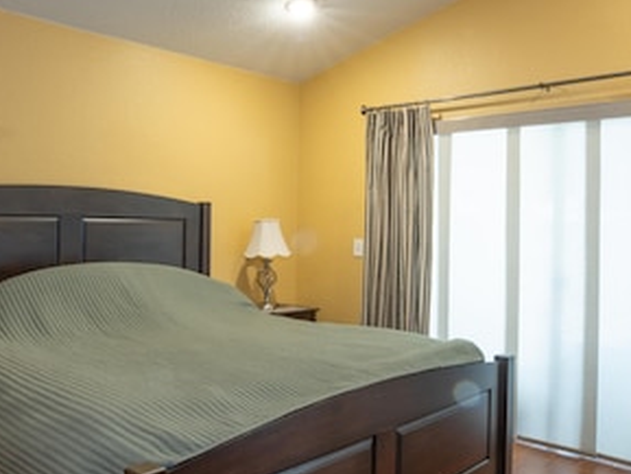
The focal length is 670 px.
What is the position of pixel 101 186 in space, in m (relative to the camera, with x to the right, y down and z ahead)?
(-1.29, -0.31, 3.97)

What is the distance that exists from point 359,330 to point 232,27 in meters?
2.09

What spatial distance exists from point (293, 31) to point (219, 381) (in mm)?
2824

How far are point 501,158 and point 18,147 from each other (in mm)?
2818

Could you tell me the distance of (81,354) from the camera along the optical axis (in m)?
2.61

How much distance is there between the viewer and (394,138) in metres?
4.46

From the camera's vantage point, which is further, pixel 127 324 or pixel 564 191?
pixel 564 191

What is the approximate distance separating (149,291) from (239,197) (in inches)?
60.2

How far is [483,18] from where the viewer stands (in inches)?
162

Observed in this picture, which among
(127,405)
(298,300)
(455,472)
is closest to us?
(127,405)

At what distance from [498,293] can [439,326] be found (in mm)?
481

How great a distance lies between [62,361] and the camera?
2476mm

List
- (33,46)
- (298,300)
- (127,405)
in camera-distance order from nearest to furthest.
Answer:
(127,405) → (33,46) → (298,300)

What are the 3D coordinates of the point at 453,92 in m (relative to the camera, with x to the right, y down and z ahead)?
(0.88, -0.93, 4.27)

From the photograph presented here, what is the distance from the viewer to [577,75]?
3746mm

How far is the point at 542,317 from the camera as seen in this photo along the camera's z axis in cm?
399

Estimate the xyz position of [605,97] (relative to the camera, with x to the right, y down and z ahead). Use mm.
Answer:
(1586, -768, 3665)

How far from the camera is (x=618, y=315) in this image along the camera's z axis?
369 cm

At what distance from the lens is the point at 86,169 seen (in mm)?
3900

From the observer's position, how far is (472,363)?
9.45ft

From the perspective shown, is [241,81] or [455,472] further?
[241,81]

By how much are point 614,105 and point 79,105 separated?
3005mm

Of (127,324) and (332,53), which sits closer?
(127,324)
